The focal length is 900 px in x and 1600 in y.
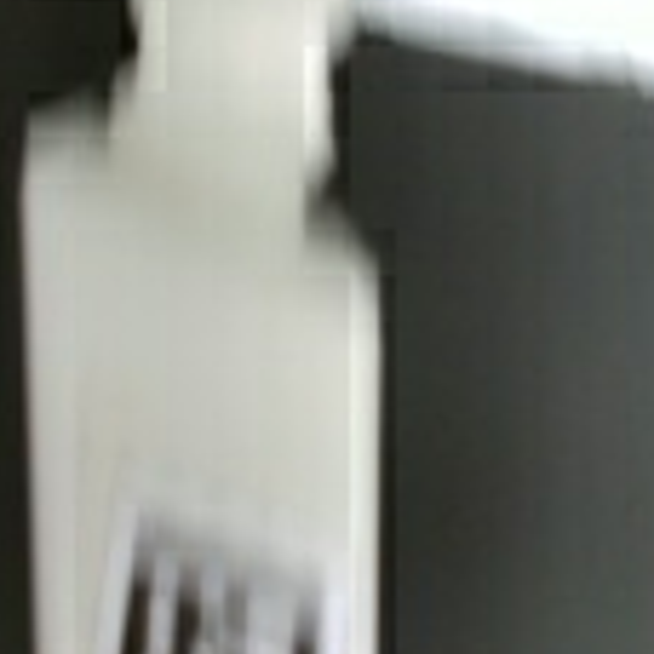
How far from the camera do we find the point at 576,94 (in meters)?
0.12

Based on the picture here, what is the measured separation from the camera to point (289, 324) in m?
0.09

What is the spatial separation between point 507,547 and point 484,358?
0.053 ft

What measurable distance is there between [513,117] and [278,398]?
0.161ft

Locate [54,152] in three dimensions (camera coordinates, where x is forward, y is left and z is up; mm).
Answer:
(88, 27, 10)

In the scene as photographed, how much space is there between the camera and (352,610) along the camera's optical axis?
96 mm

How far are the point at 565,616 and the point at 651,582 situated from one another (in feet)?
0.04

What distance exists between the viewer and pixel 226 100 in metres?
0.10

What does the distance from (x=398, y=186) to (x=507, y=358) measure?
0.02 m

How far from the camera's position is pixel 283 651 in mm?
95

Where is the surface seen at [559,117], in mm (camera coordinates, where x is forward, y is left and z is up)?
(125, -32, 16)

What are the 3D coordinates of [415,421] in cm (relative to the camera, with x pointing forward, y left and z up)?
(12.9, -1.2, -0.7)

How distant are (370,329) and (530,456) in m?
0.05

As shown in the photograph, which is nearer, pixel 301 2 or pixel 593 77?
pixel 301 2

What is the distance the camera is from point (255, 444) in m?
0.09

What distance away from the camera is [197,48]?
0.309 ft

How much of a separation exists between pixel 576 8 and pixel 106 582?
0.245ft

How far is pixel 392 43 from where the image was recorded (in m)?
0.12

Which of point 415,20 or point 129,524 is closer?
point 129,524

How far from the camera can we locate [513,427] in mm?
130

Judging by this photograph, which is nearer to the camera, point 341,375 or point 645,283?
point 341,375
